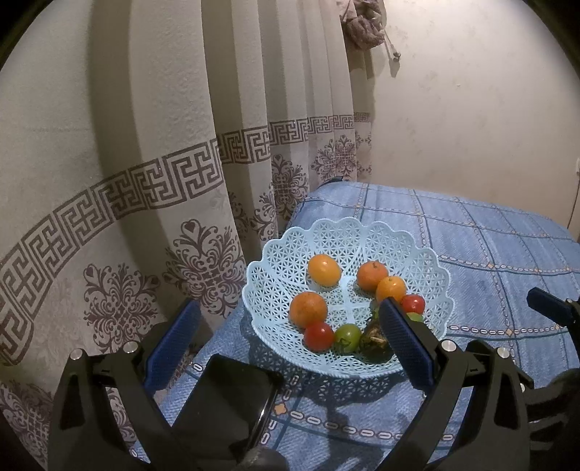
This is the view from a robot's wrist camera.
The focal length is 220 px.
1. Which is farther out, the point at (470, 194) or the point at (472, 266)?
the point at (470, 194)
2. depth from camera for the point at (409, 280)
about 238 mm
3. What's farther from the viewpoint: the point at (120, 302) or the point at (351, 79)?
the point at (351, 79)
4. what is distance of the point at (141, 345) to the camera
about 65 mm
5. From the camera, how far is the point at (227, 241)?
about 247 mm
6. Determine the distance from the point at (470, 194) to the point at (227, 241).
about 1239 mm
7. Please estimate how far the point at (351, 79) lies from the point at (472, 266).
about 995 mm
